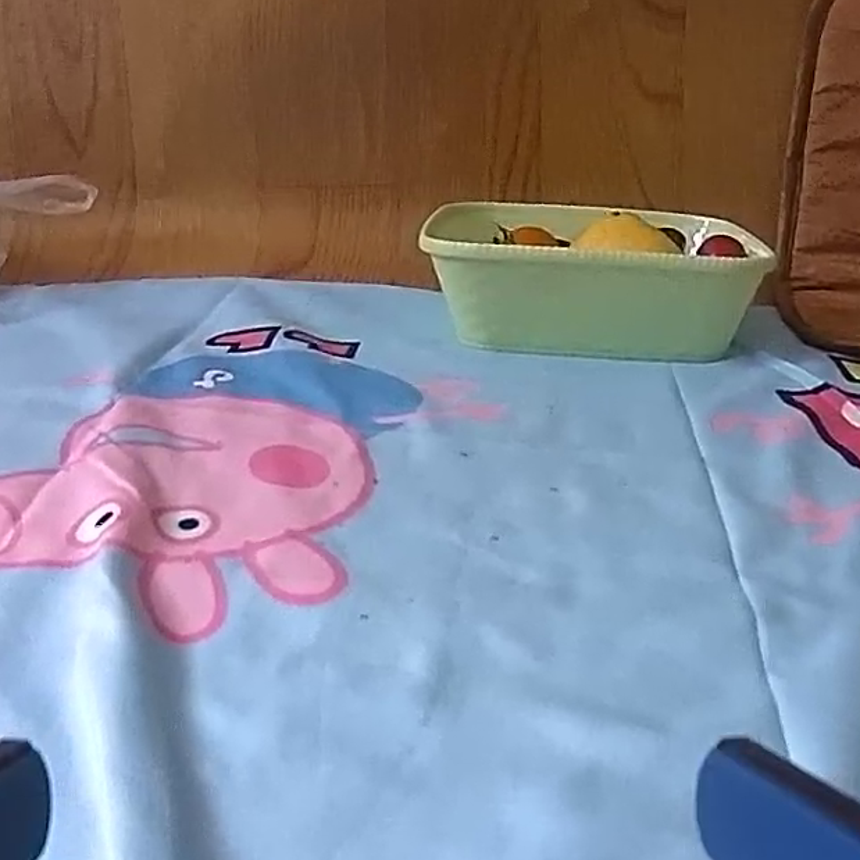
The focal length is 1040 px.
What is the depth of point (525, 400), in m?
0.427
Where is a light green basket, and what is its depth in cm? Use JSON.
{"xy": [511, 296], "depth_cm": 47.3}
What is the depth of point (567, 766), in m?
0.233
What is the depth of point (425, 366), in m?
0.469
